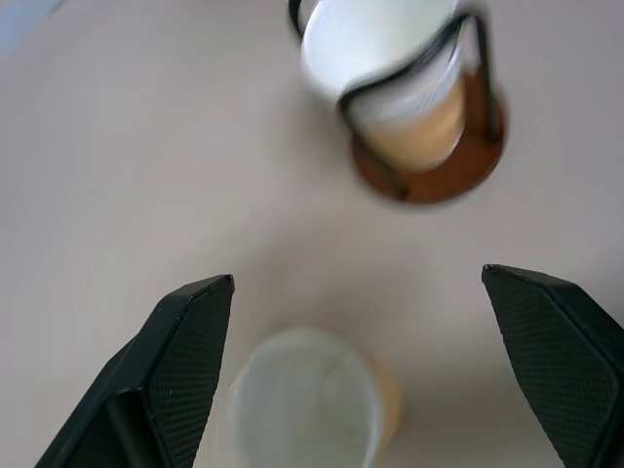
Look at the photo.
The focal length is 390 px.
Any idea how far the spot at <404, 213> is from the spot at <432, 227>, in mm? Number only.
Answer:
20
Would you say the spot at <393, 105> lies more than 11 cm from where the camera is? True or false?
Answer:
true
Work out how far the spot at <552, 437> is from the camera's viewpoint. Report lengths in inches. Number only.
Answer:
2.9
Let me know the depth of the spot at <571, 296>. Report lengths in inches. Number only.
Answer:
2.9
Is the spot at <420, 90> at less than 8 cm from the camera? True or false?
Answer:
false
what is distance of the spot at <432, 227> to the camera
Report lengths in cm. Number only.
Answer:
23.5
